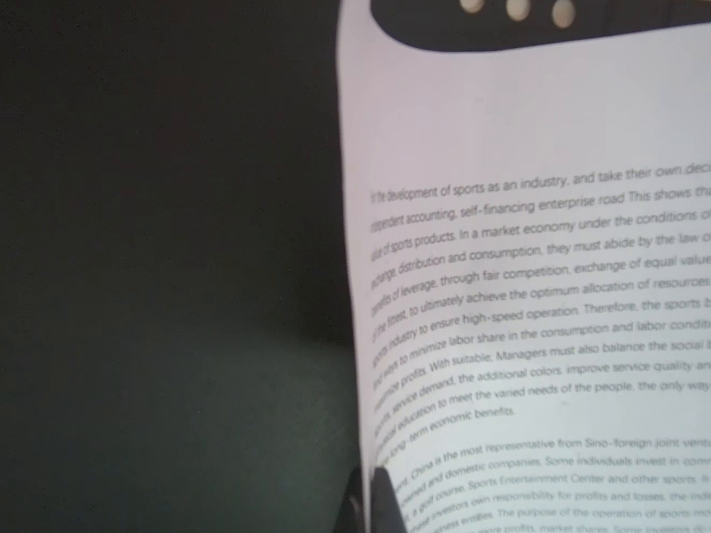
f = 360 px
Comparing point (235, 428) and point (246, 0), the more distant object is point (235, 428).
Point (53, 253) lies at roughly 11.8 centimetres from the camera.
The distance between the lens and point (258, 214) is 11.8 centimetres.
